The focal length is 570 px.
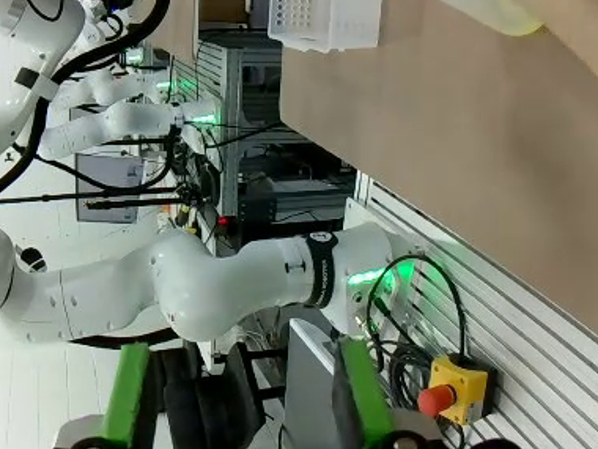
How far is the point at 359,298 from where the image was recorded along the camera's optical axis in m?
0.92

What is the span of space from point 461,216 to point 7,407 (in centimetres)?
295.3

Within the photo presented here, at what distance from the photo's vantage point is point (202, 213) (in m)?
2.06

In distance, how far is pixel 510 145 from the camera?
1.667 feet

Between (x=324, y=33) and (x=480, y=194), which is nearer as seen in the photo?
(x=480, y=194)

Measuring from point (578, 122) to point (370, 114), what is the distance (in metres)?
0.34

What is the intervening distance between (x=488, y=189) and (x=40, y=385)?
3075 mm

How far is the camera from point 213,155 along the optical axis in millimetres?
1965

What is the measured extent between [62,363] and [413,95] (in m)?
3.11

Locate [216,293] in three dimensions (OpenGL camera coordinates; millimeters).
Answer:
(-114, -96, -784)

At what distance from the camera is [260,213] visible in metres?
2.14

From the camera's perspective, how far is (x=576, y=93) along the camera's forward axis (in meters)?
0.43

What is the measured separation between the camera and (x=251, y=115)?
2460mm

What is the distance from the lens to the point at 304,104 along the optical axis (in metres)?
0.93

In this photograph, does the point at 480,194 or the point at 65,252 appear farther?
the point at 65,252

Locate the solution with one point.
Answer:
[510,13]

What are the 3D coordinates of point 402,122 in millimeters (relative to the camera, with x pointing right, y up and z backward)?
(125, 121, -672)

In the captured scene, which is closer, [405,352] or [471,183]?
[471,183]
